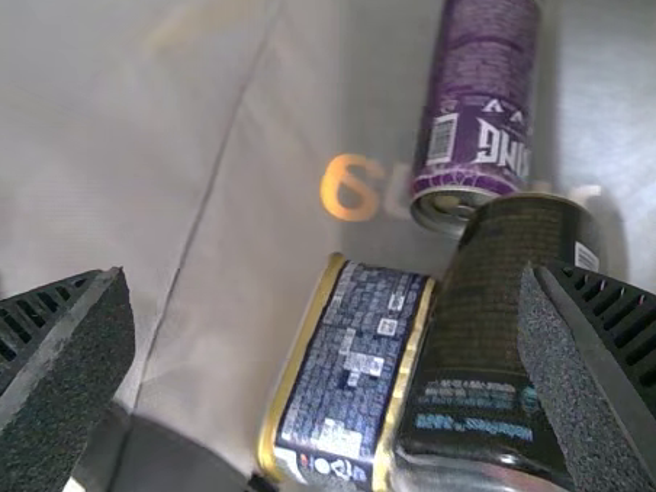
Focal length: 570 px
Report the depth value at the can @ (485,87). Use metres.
0.261 m
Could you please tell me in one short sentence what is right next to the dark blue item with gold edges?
A black cylindrical container is right next to it, on its right.
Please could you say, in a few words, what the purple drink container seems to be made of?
Thin printed metal
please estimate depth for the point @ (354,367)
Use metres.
0.223 m
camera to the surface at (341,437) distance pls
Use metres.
0.214 m
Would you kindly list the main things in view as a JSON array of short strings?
["purple can", "black cylindrical container", "dark blue tin with gold edges", "two gripper fingers"]
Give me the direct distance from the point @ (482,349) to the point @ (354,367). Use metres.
0.050 m
